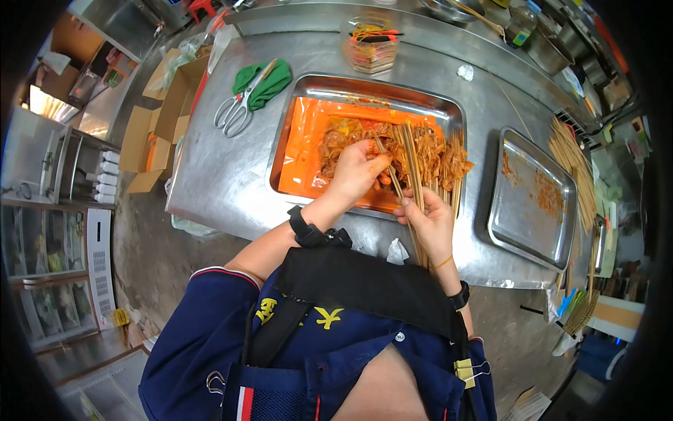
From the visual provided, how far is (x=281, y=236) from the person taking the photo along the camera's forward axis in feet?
0.961

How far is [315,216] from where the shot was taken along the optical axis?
0.291 metres

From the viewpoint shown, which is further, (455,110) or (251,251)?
(455,110)

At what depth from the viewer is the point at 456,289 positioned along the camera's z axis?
0.274 metres

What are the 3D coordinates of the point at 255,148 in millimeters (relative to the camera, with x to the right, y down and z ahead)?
(-165, -134, 454)

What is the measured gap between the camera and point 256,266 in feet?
0.945

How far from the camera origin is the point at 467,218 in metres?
0.411

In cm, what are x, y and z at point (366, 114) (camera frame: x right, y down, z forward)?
(7.9, -19.9, 42.6)

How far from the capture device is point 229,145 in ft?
1.525

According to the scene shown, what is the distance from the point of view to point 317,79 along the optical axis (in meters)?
0.426

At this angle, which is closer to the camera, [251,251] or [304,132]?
[251,251]

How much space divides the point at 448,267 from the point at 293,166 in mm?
343

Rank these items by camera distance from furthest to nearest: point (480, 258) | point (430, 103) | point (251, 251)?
point (430, 103) > point (480, 258) > point (251, 251)

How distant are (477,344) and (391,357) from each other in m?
0.227

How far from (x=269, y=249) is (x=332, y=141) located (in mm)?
261

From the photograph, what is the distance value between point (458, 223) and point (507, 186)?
0.174 m

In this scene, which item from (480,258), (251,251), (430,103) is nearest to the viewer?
(251,251)

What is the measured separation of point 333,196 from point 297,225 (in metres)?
0.064

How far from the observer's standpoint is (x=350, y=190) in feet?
0.921

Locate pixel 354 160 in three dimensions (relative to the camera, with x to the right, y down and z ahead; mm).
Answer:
(34, -64, 290)

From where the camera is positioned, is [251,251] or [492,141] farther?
[492,141]

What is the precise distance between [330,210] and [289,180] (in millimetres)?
167

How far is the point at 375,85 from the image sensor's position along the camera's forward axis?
0.422 m
